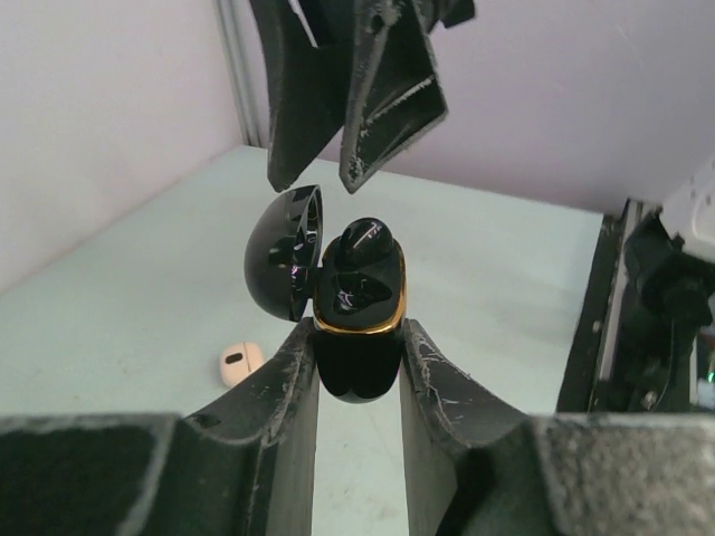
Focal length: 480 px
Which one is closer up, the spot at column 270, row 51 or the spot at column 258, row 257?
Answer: The spot at column 258, row 257.
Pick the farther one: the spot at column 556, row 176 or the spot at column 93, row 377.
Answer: The spot at column 556, row 176.
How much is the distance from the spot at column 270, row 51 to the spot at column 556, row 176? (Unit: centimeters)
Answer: Approx. 61.9 cm.
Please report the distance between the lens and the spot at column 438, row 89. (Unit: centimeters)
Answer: Approx. 26.1 cm.
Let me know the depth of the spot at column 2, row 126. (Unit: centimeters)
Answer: Approx. 61.9 cm.
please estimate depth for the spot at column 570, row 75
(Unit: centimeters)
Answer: Approx. 67.3 cm.
